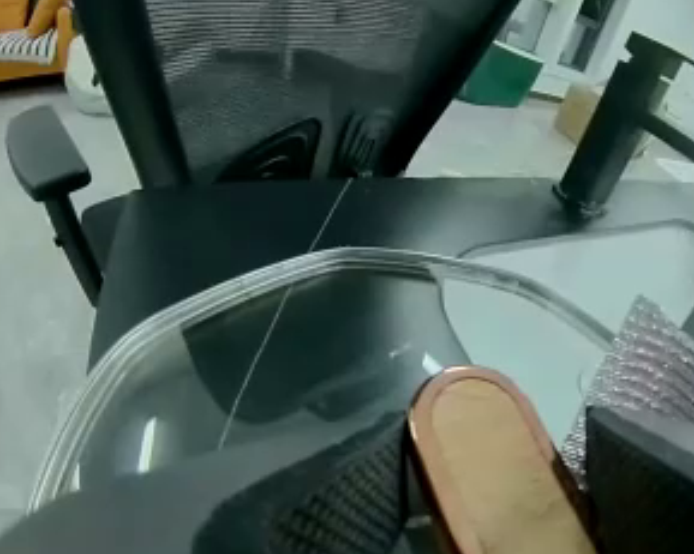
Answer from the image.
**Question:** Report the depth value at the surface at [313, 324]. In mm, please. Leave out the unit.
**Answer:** 197

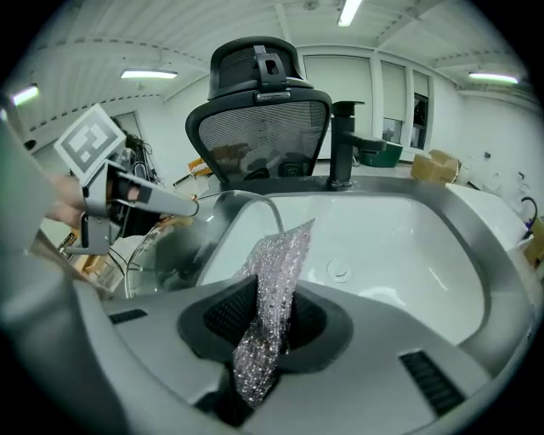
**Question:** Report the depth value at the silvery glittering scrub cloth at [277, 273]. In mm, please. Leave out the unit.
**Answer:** 85

